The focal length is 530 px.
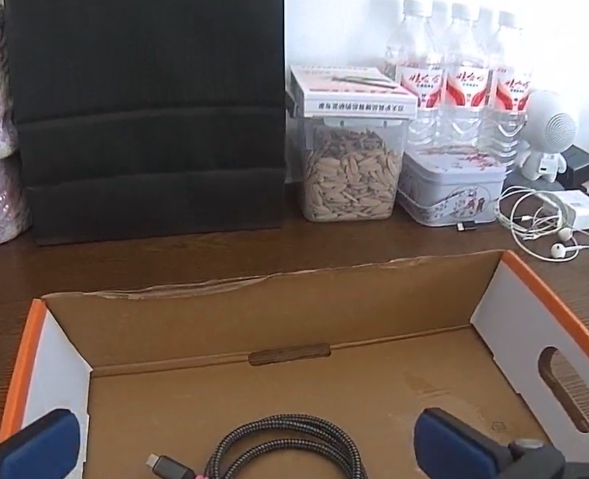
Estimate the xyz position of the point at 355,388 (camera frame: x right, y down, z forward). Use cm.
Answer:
(4.1, 9.8, 34.0)

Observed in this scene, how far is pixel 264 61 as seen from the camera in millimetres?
450

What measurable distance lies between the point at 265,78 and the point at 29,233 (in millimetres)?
297

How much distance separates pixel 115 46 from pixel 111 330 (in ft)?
0.839

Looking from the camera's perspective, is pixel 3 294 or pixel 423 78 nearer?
pixel 3 294

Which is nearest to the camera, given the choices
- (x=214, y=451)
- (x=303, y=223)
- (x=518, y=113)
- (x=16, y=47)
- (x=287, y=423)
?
(x=214, y=451)

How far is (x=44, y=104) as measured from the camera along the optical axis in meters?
0.434

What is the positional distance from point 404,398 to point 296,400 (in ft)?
0.235

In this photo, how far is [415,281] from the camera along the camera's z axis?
36.0cm

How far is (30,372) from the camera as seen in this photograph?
249mm

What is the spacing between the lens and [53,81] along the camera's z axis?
0.427 metres

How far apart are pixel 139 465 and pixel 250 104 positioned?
1.059 ft

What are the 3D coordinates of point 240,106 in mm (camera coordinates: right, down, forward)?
(-47, -121, 468)

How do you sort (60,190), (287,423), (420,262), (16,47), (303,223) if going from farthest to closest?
(303,223), (60,190), (16,47), (420,262), (287,423)

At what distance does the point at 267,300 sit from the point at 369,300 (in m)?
0.072

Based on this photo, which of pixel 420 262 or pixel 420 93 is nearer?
pixel 420 262

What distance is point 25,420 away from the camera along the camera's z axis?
0.223m

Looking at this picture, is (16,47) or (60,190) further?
(60,190)

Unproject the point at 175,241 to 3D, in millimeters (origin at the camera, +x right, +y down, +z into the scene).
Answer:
(-116, 1, 507)

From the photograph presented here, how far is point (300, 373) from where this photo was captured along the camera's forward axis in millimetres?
350

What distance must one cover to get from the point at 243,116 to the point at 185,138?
58 mm

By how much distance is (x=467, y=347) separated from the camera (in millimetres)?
375

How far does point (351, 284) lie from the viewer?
34.9 centimetres
